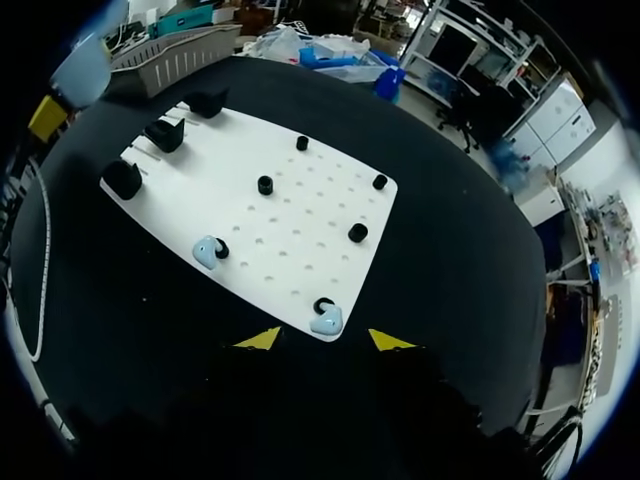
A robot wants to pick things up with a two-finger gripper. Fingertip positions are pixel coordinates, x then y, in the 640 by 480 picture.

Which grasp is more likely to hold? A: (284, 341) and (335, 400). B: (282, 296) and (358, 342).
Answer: B

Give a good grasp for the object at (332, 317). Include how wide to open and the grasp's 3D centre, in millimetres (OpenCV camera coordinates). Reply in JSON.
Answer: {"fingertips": [[295, 303], [349, 330]], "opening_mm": 39, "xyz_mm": [-1, 42, 128]}

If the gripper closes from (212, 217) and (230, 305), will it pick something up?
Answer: Yes

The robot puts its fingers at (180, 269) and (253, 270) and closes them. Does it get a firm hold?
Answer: Yes

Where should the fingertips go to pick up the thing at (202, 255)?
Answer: [[186, 252], [252, 265]]

